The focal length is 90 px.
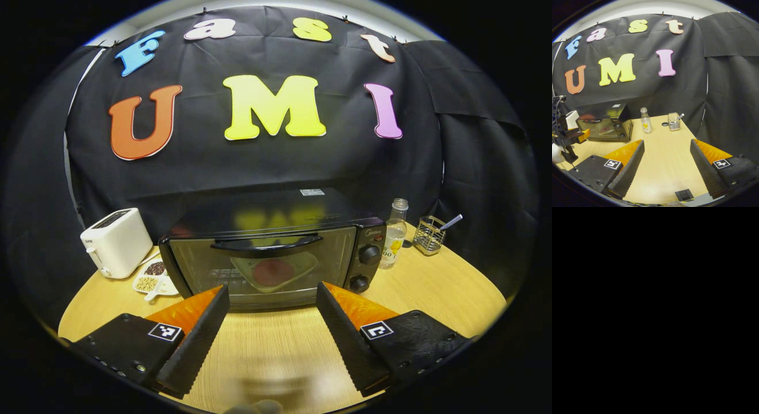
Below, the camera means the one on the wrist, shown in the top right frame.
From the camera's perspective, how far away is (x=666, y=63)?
0.74 m

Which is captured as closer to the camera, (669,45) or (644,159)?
(644,159)

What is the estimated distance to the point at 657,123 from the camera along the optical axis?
64.7 cm

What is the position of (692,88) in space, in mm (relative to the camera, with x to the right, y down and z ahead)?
(362, -174, 838)

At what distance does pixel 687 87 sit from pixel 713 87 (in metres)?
0.26

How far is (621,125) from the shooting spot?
1.423 ft

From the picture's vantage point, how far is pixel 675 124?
0.53 metres

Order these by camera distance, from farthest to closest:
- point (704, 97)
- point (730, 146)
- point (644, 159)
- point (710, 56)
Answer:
point (704, 97)
point (710, 56)
point (730, 146)
point (644, 159)

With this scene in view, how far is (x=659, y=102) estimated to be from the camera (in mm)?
838

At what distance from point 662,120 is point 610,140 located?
1.359 feet

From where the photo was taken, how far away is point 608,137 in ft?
1.54

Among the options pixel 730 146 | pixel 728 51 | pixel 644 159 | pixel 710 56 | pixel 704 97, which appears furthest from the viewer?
pixel 704 97

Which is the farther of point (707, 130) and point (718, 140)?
point (707, 130)

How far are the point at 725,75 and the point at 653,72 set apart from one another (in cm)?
61.9

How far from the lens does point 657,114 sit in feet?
2.85

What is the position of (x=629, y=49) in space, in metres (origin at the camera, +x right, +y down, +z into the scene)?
(-0.256, -0.551, 0.678)

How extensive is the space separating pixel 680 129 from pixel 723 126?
466mm

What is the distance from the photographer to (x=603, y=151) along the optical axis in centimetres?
40.3

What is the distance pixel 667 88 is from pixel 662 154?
2.033 ft

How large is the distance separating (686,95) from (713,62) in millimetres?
476

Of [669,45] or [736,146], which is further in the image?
[669,45]

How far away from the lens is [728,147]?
55.4cm

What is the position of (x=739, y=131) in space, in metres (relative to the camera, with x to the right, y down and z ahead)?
(0.653, 0.247, 0.463)
